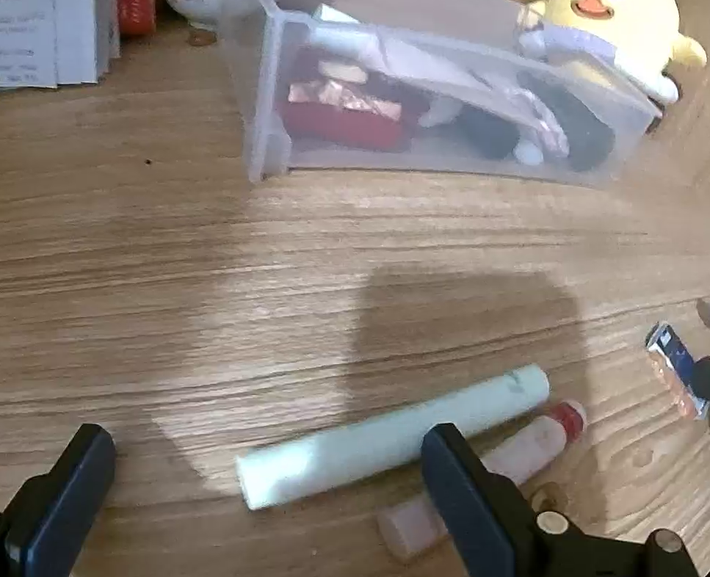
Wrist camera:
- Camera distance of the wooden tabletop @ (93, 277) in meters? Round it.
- The wooden tabletop @ (93, 277) sits about 0.14 m away.
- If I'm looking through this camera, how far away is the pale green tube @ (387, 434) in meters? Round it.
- It's roughly 0.12 m from the lens.
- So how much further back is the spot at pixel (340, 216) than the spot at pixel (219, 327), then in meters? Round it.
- 0.05 m.
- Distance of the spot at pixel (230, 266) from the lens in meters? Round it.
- Somewhere near 0.16 m.
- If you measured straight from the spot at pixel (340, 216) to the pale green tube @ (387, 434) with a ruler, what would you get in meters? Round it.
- Somewhere around 0.10 m.
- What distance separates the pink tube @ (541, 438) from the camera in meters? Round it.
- Around 0.13 m.
